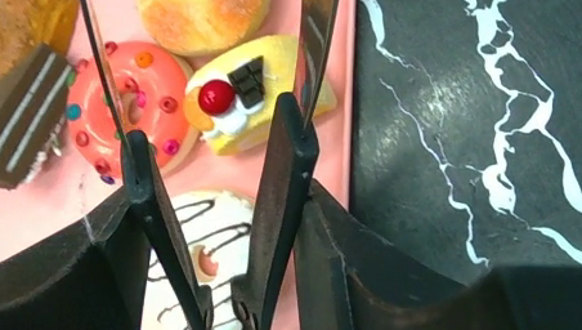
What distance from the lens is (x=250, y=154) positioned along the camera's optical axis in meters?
0.27

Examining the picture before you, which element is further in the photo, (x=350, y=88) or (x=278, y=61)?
(x=350, y=88)

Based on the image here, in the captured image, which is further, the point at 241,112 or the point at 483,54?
the point at 483,54

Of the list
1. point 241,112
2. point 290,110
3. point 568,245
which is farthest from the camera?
point 568,245

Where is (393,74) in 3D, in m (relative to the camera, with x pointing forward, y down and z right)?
(0.257, -0.042, 0.047)

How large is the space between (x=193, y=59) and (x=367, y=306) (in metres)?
0.21

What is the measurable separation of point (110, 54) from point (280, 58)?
9.0 cm

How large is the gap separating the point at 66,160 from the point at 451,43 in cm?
20.4

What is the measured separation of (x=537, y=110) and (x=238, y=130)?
127 millimetres

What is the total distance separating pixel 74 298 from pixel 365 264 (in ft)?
0.15

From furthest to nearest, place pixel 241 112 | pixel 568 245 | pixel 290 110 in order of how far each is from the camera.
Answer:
pixel 568 245
pixel 241 112
pixel 290 110

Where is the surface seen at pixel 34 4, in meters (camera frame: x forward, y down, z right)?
(0.277, -0.084, -0.134)

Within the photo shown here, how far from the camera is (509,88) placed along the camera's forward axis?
24.6 cm

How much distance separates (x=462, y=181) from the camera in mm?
249

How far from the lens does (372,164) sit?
0.849 ft

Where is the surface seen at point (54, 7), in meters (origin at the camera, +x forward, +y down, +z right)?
(0.284, -0.084, -0.126)

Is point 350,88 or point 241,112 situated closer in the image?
point 241,112

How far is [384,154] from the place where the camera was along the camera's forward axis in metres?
0.26

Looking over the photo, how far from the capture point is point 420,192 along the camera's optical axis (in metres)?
0.25

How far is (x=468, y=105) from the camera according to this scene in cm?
24.9

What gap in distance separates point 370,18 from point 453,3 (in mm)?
37

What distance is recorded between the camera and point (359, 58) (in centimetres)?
26.1

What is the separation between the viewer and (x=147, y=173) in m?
0.12
